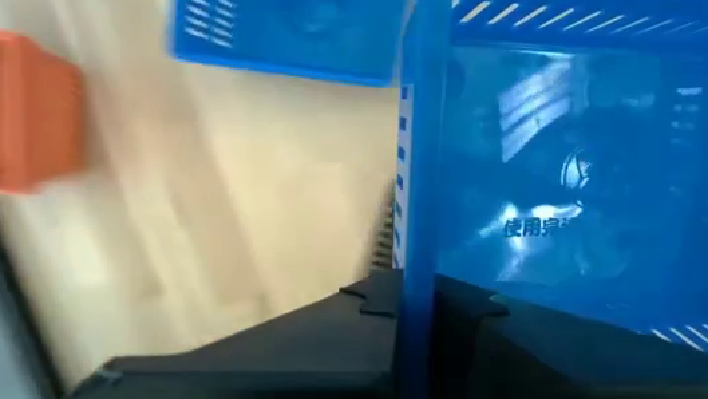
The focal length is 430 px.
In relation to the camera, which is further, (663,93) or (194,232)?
(194,232)

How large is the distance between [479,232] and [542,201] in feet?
0.101

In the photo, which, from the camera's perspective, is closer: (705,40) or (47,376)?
(705,40)

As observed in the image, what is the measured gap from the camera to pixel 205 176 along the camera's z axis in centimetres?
36.2

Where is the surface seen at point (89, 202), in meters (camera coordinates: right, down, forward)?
(-0.237, 0.003, 0.391)

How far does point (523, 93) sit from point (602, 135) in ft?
0.133

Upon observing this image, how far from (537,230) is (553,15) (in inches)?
3.42

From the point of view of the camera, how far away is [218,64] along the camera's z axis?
0.293 m

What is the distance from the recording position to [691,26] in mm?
165

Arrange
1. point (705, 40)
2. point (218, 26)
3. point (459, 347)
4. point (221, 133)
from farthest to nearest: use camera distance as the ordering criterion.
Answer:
point (221, 133) > point (218, 26) > point (705, 40) > point (459, 347)

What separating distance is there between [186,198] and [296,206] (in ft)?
0.323

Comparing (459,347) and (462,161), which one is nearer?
(459,347)

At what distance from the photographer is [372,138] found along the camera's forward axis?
0.325 m

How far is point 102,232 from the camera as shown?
39.1cm

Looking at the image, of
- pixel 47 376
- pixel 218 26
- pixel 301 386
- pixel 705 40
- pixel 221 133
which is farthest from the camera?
pixel 47 376

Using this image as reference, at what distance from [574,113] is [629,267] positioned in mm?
76

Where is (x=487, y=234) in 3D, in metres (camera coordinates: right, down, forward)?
(0.058, 0.015, 0.187)

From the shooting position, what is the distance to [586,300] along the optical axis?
194 mm

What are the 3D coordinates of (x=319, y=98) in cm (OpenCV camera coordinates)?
(-2.6, -7.6, 33.2)

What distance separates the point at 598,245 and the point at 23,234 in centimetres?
47.5

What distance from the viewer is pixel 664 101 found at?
7.28 inches

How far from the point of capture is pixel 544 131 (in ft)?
0.603

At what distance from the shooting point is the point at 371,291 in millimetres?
82
